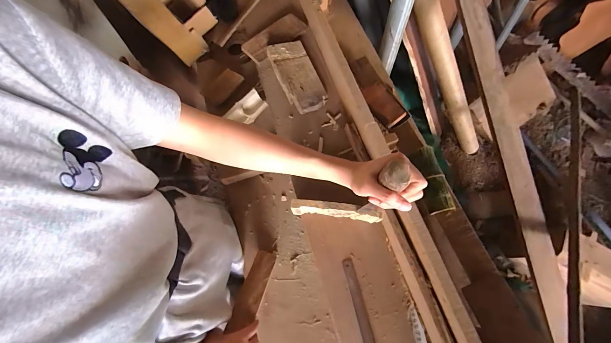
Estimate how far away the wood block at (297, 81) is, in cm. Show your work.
Opposite edges: (280, 43), (314, 111)
Actual size ≈ 19.8 cm
Size in the image = √((314 − 280)² + (111 − 43)²) = 76 px
Focal length ≈ 270 px
Distance from the camera = focal length × actual size / size in the image = 270 × 19.8 / 76 = 70.3 cm
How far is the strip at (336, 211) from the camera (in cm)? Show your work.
Opposite edges: (290, 206), (383, 216)
Actual size ≈ 18.7 cm
Size in the image = √((383 − 290)² + (216 − 206)²) = 94 px
Distance from the camera = focal length × actual size / size in the image = 270 × 18.7 / 94 = 53.7 cm
